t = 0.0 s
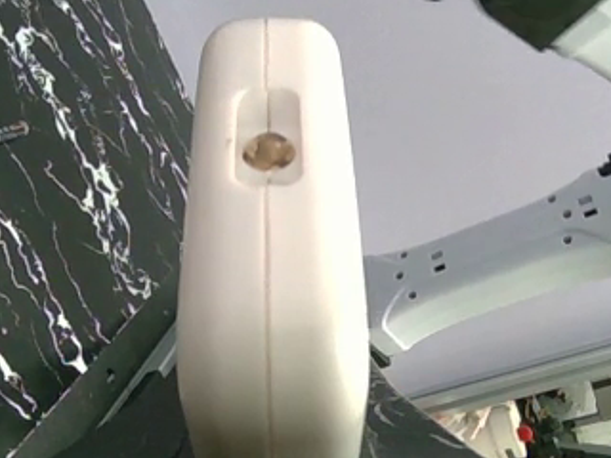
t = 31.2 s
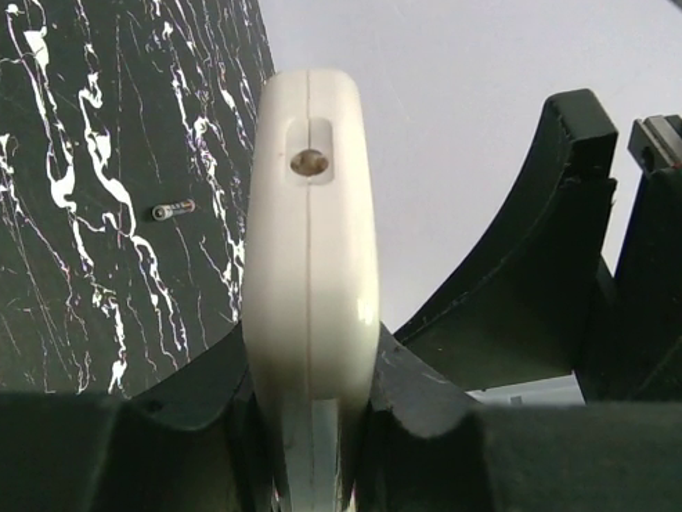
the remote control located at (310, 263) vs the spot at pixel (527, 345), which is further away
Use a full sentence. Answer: From the camera's viewpoint, the farther of the remote control located at (310, 263) and the spot at pixel (527, 345) is the spot at pixel (527, 345).
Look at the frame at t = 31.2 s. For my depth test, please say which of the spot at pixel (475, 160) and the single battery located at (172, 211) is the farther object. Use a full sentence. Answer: When the spot at pixel (475, 160) and the single battery located at (172, 211) are compared by camera distance, the farther is the spot at pixel (475, 160).
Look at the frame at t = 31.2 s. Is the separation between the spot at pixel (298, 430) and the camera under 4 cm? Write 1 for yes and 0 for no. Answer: 0
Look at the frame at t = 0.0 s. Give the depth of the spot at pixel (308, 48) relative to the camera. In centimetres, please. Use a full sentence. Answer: The z-distance from the camera to the spot at pixel (308, 48) is 8.8 cm.
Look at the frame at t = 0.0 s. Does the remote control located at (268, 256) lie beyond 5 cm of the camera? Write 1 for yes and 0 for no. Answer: 1
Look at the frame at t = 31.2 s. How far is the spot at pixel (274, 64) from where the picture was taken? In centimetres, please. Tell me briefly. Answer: The spot at pixel (274, 64) sits 67.4 cm from the camera.
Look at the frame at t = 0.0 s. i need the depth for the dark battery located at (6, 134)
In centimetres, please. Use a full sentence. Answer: The camera depth at the dark battery located at (6, 134) is 45.3 cm.
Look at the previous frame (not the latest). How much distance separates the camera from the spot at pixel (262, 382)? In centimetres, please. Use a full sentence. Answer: Relative to the camera, the spot at pixel (262, 382) sits at a depth of 6.3 cm.
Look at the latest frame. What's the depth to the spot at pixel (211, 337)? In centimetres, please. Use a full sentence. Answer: The z-distance from the camera to the spot at pixel (211, 337) is 39.6 cm.
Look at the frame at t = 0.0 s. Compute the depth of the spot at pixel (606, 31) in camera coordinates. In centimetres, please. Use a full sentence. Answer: The image puts the spot at pixel (606, 31) at a depth of 33.4 cm.
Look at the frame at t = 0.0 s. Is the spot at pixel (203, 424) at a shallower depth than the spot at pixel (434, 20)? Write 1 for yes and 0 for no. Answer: 1
